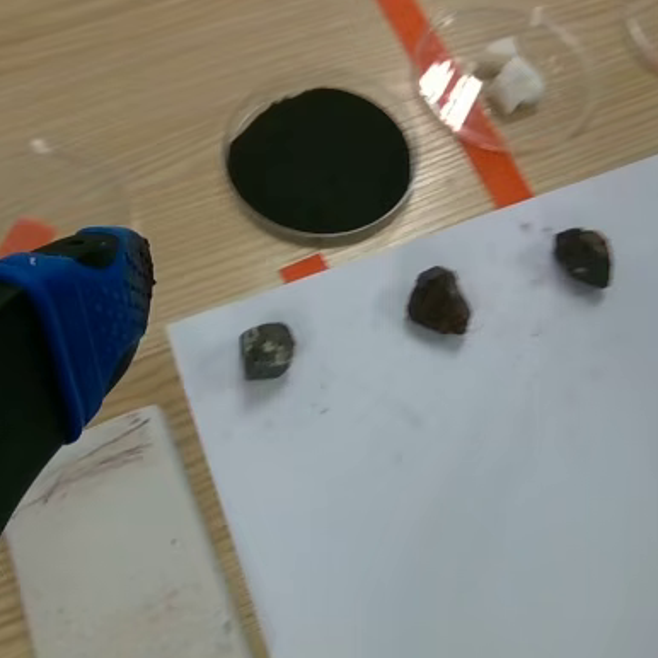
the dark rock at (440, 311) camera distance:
26.8 centimetres
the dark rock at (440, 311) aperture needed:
2.4 centimetres
